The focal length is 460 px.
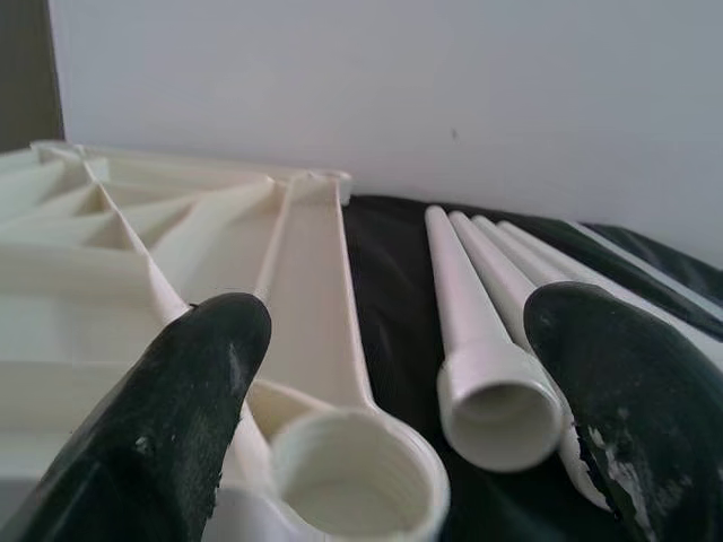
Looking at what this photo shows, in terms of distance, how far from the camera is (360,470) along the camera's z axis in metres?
0.17

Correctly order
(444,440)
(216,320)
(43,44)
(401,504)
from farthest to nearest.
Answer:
1. (43,44)
2. (444,440)
3. (401,504)
4. (216,320)

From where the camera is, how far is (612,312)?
0.263ft

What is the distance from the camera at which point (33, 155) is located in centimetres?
51.5

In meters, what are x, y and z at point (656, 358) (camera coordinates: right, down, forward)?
(0.043, 0.014, 0.066)

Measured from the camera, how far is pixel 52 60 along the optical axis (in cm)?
60.1

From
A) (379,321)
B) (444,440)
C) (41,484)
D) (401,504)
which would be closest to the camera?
(41,484)

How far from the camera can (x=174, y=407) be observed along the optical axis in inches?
2.46

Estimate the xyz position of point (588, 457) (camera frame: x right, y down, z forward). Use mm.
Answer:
(42, 36, 84)

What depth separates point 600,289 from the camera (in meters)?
0.09

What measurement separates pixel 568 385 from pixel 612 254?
0.54 metres

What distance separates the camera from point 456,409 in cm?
22.1

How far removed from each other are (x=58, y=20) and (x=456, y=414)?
69.3cm

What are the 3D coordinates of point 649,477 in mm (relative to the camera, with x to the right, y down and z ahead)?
(40, 30, 63)

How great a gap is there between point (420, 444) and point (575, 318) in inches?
4.38

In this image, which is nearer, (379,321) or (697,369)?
(697,369)

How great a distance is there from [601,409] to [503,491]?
15.4 centimetres

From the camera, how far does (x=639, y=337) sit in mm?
71

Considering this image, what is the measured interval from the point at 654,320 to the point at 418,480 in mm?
119

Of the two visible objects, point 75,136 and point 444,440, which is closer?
point 444,440

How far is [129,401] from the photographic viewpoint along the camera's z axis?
2.37 inches

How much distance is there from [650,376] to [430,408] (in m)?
0.19

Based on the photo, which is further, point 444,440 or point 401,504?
point 444,440
